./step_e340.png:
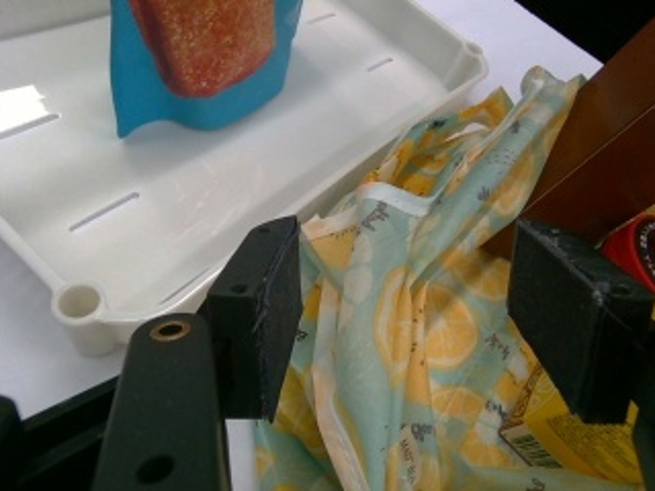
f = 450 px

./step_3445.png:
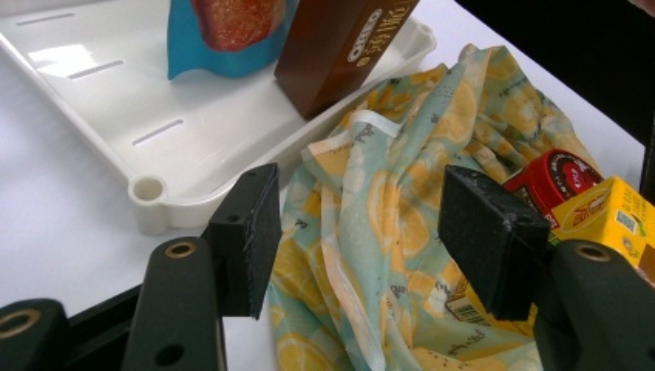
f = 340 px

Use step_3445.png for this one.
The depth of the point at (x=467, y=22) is 48.7 cm.
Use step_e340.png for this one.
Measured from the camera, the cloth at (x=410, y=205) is 17.2 cm away.
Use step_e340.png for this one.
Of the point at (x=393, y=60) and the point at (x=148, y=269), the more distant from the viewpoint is the point at (x=393, y=60).
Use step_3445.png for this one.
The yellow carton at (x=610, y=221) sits 15.4 cm from the camera.
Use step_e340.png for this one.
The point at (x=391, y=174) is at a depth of 23.3 cm.
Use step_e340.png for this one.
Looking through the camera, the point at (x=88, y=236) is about 21.3 cm away.
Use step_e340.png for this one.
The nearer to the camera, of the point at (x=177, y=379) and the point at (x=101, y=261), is the point at (x=177, y=379).
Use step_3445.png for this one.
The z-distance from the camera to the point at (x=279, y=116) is 25.8 cm.
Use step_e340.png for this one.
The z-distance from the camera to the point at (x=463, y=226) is 19.3 cm.
